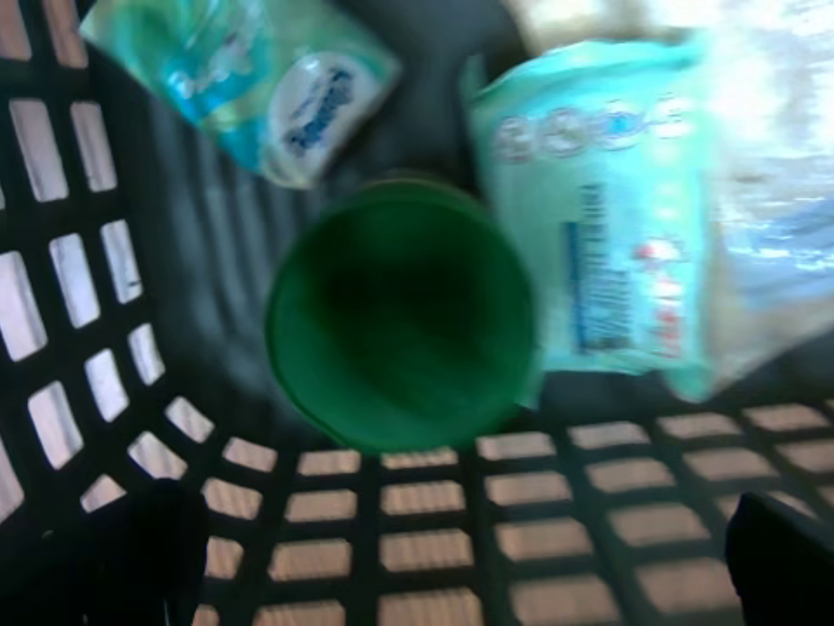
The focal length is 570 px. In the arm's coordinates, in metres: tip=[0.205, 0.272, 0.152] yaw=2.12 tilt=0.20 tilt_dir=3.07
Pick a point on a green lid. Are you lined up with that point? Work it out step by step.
Green lid: pixel (402, 313)
Where the gripper would land: (435, 401)
Offset right in the image ≈ -0.008 m
Offset up in the image ≈ 0.020 m
Image right, in the arm's axes = (cos(yaw), sin(yaw)) = (cos(2.12), sin(2.12)) = (-0.522, 0.853)
Image up, in the arm's axes = (-sin(yaw), cos(yaw)) = (-0.853, -0.522)
Move = offset right × image right + offset up × image up = -0.008 × (-0.522, 0.853) + 0.020 × (-0.853, -0.522) = (-0.013, -0.017) m
Target = tip + move = (0.205, 0.272) + (-0.013, -0.017) = (0.192, 0.255) m
Length of the move = √((-0.013)² + (-0.017)²) = 0.021 m
Lined up (within 0.02 m)? 0.021 ≥ 0.02, so no
